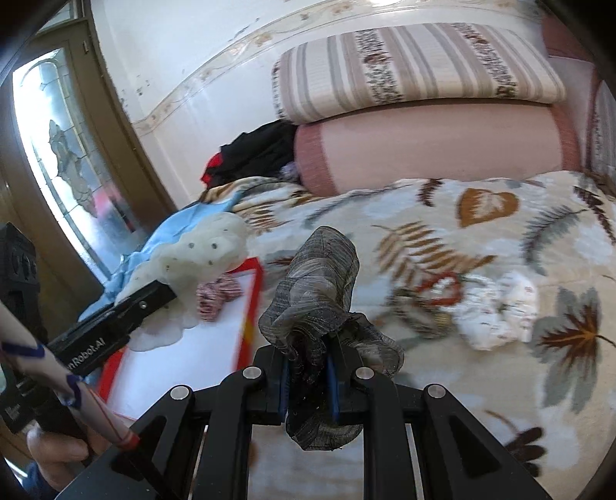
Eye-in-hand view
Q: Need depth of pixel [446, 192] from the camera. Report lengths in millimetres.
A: roughly 370 mm
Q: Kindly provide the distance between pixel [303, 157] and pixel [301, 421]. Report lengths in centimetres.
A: roughly 60.2 cm
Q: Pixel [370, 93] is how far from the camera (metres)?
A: roughly 0.372 m
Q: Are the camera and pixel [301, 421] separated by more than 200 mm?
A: no
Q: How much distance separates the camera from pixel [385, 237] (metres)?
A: roughly 0.337 m
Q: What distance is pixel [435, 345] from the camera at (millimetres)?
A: roughly 190 mm
